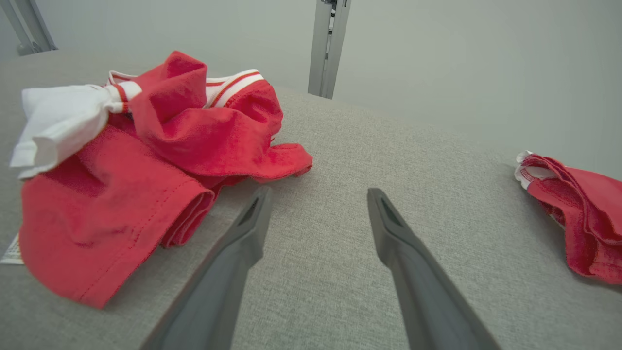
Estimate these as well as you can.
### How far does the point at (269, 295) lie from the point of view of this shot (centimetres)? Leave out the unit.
15.0

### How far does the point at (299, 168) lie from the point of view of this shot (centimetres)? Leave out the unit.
18.9

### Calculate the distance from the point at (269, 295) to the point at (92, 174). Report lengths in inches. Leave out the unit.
5.5

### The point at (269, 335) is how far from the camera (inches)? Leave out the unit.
5.3

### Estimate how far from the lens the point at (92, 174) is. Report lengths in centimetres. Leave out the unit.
15.3

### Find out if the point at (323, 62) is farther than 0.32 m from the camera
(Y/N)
Y.

